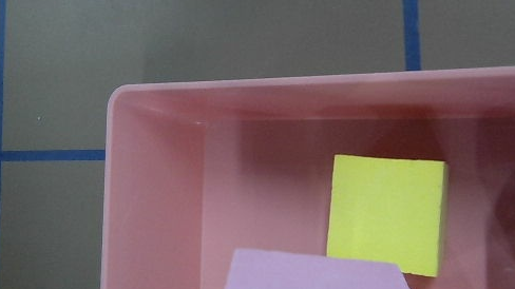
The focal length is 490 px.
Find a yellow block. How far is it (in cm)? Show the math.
Location: (386, 209)
Edges: (331, 210), (442, 219)
Apparent size = √((442 - 331)² + (219 - 210)²) = 111 px
Physical size ≈ 6.1 cm
Depth = focal length · physical size / apparent size = 490 · 6.1 / 111 = 26.9 cm
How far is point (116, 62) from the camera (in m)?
0.429
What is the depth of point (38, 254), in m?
0.456
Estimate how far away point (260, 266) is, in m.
0.146
